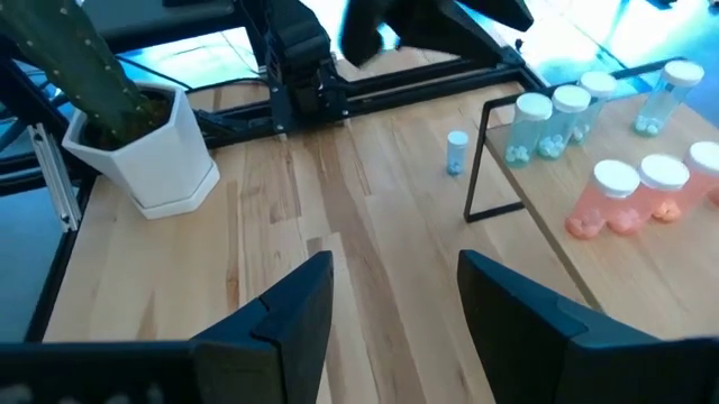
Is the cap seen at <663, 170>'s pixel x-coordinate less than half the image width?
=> No.
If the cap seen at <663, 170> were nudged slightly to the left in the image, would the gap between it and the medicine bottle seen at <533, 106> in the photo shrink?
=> Yes.
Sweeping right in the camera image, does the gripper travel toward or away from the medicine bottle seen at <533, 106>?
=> Toward.
